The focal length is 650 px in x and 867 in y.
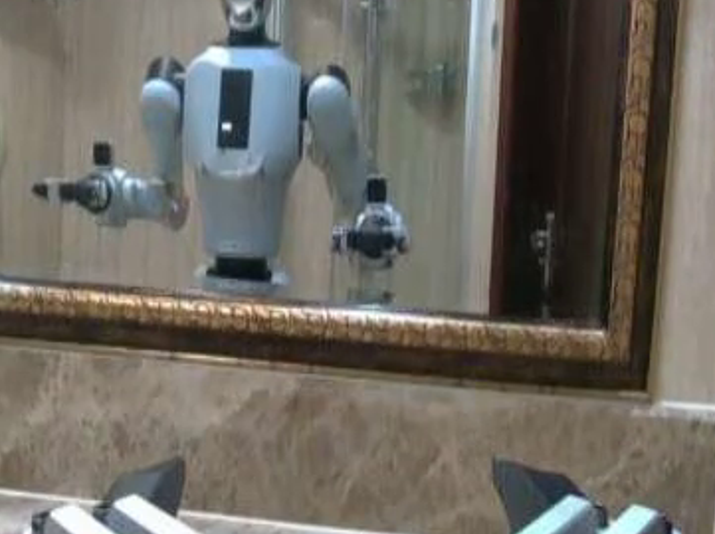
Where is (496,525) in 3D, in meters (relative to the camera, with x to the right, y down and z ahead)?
(0.138, 0.197, 0.667)

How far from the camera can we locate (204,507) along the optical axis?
670mm

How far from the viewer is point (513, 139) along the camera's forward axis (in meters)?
1.676

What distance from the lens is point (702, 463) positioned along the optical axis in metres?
0.660

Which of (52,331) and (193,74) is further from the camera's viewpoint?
(193,74)

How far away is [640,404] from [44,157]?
2.694 meters

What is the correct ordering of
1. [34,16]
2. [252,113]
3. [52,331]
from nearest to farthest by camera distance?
[52,331], [252,113], [34,16]

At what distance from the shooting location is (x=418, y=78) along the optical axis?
2.881m

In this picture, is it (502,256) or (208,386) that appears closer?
(208,386)

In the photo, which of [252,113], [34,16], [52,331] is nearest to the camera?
[52,331]

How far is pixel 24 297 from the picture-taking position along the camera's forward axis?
64.3 cm

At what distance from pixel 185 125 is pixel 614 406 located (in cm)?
110.8

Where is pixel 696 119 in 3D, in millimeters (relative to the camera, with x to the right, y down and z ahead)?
(327, -107, 652)

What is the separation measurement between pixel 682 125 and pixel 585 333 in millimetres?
179

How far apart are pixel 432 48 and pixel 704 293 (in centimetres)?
231.2

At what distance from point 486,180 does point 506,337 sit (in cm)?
152.7

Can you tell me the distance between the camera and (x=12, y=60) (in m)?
2.512

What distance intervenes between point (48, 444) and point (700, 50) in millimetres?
730

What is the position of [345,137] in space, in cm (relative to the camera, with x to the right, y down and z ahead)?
(-3.2, -22.3, 148.4)

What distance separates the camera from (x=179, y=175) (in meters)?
1.566

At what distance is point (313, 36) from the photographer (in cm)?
289.6

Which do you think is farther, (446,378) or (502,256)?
(502,256)

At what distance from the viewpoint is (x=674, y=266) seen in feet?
2.166
